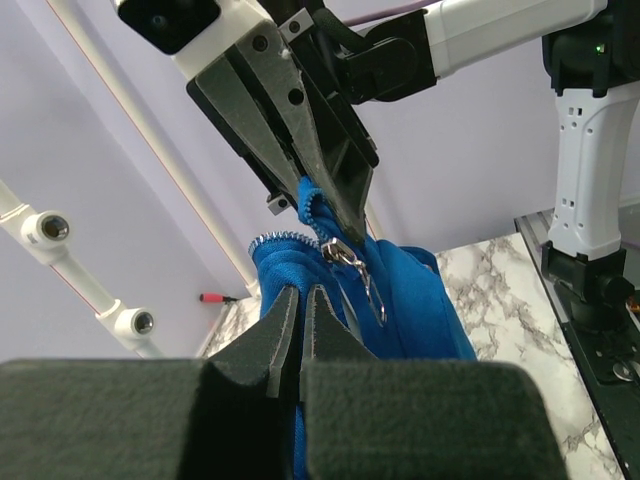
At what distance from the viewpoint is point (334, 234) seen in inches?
7.15

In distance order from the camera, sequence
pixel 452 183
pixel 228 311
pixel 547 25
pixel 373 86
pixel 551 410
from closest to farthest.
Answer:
pixel 373 86 < pixel 547 25 < pixel 551 410 < pixel 452 183 < pixel 228 311

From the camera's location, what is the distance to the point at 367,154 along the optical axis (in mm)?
238

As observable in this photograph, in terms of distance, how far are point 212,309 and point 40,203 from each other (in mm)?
463

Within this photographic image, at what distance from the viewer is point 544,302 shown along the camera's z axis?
0.624 meters

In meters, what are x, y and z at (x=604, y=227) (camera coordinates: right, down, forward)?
(0.325, -0.020, 0.448)

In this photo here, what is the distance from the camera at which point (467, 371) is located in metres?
0.034

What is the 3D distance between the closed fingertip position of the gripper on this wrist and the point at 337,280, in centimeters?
3.2

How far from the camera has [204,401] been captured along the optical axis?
4.0cm

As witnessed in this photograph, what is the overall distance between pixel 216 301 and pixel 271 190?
0.818 meters

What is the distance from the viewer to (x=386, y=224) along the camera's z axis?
2.866 ft

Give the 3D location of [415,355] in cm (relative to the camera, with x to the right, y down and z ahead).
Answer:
(4.5, 5.4, 19.2)

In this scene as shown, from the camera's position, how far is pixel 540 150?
0.727 meters

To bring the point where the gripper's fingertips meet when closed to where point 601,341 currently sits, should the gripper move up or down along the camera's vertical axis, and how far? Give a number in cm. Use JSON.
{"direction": "down", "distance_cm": 11.1}

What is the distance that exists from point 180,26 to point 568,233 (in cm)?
46.6

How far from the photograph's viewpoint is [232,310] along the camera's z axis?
1.009 metres

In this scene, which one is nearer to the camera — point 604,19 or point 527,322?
point 604,19

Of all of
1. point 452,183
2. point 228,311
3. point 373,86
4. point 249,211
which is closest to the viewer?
point 373,86

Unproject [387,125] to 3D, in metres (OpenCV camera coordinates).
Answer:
(0.122, -0.228, 0.747)

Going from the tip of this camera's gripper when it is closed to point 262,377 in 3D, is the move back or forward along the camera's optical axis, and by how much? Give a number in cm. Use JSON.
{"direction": "back", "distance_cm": 8.7}

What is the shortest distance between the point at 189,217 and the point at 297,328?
2.951ft

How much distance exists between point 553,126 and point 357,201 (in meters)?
0.651

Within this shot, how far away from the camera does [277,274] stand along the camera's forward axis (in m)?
0.152

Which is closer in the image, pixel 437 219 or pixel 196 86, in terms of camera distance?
pixel 196 86

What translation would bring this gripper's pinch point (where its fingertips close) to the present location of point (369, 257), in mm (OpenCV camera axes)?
(30, -12, 49)

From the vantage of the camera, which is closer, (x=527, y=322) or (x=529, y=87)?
(x=527, y=322)

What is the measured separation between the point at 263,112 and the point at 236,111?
0.014m
